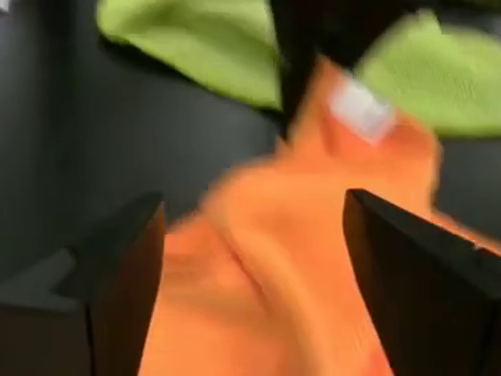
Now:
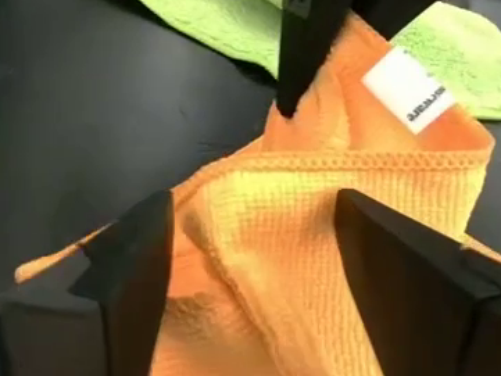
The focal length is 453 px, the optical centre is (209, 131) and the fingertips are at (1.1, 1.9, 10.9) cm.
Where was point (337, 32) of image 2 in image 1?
[311, 71]
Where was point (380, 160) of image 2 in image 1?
[352, 165]
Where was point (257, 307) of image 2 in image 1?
[267, 283]
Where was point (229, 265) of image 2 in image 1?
[243, 251]
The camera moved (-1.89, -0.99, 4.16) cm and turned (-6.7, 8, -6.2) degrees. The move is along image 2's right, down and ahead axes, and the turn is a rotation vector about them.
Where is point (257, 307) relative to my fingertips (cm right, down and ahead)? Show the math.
In image 1: (267, 283)
Lens distortion: small
Without the rotation = (267, 283) rotated by (6.7, -8, 6.2) degrees = (189, 227)
Shift in y = 227 − 307 = -80 px
Pixels from centre = 227 − 131 = 96 px
Depth = (focal length × move down − pixels from centre × move ahead) ÷ shift = (453 × (-0.99) − 96 × 4.16) ÷ (-80) = (-448.47 − 399.36) ÷ (-80) = -847.83 ÷ (-80) = 10.6 cm
Right of the camera = (x − centre x) × depth ÷ focal length = (257 − 209) × 10.6 ÷ 453 = 1.1 cm
Down from the camera = (y − centre y) × depth ÷ focal length = (307 − 131) × 10.6 ÷ 453 = 4.1 cm
Offset = (right, down, depth) − fingertips = (1.1, 4.1, 10.6) − (1.1, 1.9, 10.9) = (0.0, 2.2, -0.3) cm
Between the fingers? no
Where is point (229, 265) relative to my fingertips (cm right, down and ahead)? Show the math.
In image 1: (243, 251)
Lens distortion: small
Without the rotation = (243, 251) rotated by (6.7, -8, 6.2) degrees = (170, 195)
Shift in y = 195 − 265 = -70 px
Pixels from centre = 195 − 131 = 64 px
Depth = (focal length × move down − pixels from centre × move ahead) ÷ shift = (453 × (-0.99) − 64 × 4.16) ÷ (-70) = (-448.47 − 266.24) ÷ (-70) = -714.71 ÷ (-70) = 10.2 cm
Right of the camera = (x − centre x) × depth ÷ focal length = (229 − 209) × 10.2 ÷ 453 = 0.5 cm
Down from the camera = (y − centre y) × depth ÷ focal length = (265 − 131) × 10.2 ÷ 453 = 3.0 cm
Offset = (right, down, depth) − fingertips = (0.5, 3.0, 10.2) − (1.1, 1.9, 10.9) = (-0.6, 1.1, -0.7) cm
Between the fingers? yes
